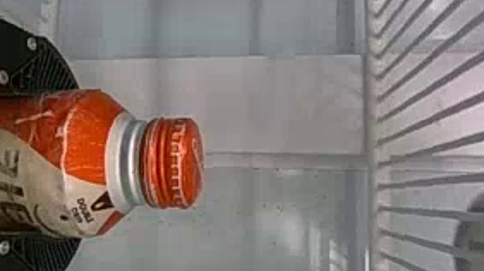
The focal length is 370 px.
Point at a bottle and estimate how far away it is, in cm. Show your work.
Position in the image: (47, 163)
Edge pixels: (44, 95), (44, 234)
Span in pixels = 234 - 95 = 139 px
Real span ≈ 5.2 cm
Depth = focal length · real span / span in pixels = 370 · 5.2 / 139 = 13.8 cm
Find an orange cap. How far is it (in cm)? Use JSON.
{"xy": [172, 156], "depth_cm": 12.7}
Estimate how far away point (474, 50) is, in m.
0.30
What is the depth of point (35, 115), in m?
0.13
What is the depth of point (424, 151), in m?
0.21
